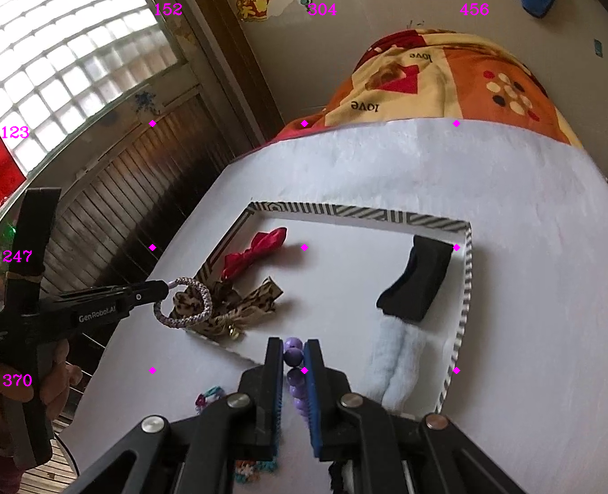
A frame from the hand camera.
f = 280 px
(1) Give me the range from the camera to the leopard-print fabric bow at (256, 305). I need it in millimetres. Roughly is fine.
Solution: 315
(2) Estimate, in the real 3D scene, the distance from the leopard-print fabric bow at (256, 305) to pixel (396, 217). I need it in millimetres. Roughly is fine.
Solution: 204
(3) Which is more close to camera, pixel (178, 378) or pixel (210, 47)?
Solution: pixel (178, 378)
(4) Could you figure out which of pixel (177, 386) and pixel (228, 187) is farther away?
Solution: pixel (228, 187)
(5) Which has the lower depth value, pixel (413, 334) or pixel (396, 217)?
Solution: pixel (413, 334)
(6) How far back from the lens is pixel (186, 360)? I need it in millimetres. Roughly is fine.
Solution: 309
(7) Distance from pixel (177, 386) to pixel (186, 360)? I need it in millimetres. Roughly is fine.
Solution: 37
